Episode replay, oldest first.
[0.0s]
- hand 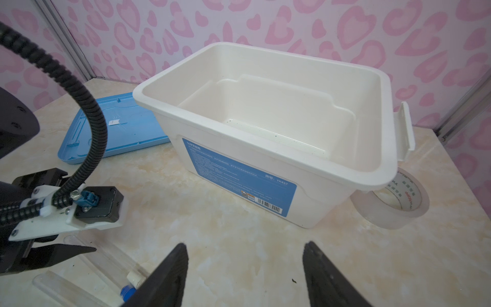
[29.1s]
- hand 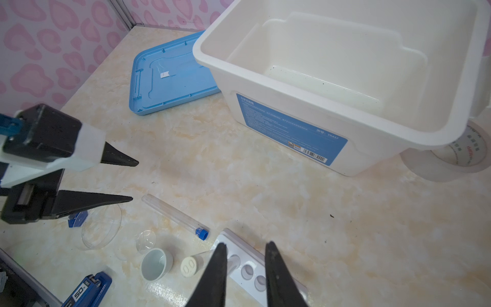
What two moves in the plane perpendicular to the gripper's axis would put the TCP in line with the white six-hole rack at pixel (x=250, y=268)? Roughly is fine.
Right 0.01 m; down 0.16 m.
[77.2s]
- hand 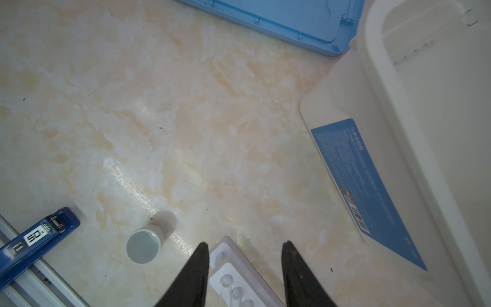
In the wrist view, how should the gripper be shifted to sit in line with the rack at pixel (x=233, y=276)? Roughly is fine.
Left 0.01 m; down 0.15 m.
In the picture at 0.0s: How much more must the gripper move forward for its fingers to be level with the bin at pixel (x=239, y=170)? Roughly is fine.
0.15 m.
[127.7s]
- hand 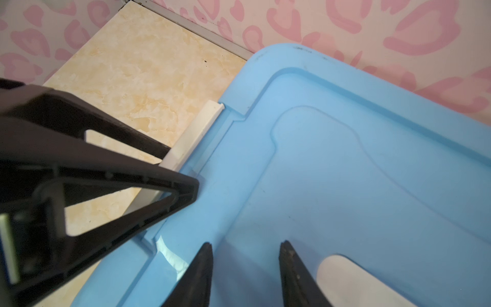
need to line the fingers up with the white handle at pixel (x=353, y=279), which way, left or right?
Right.
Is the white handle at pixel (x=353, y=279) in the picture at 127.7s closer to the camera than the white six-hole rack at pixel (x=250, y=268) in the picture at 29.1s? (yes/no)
Yes.
